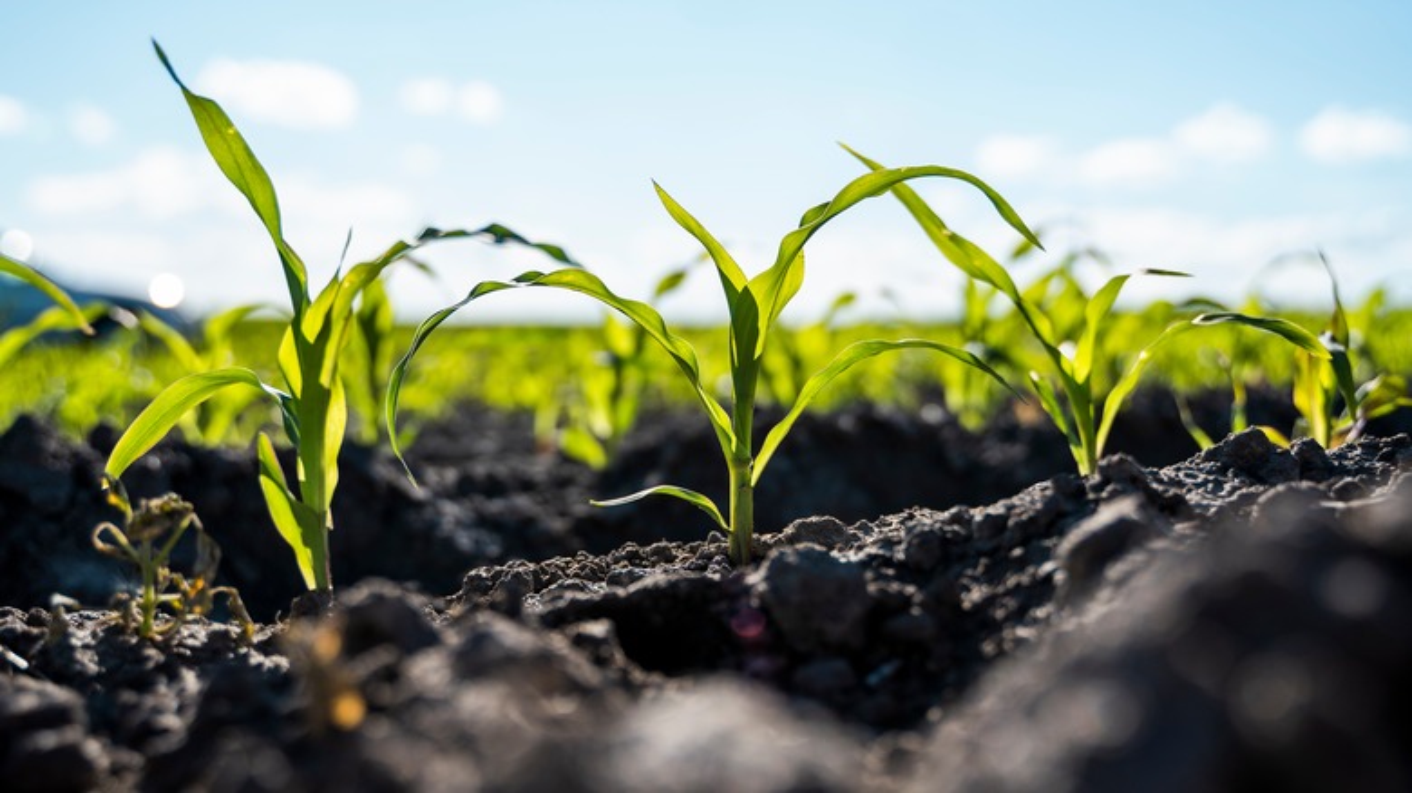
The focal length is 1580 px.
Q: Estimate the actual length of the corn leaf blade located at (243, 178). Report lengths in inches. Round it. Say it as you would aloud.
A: five inches
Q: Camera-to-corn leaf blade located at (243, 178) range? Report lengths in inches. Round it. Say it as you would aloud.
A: twenty-five inches
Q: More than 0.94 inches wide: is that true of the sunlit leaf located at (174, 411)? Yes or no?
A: no
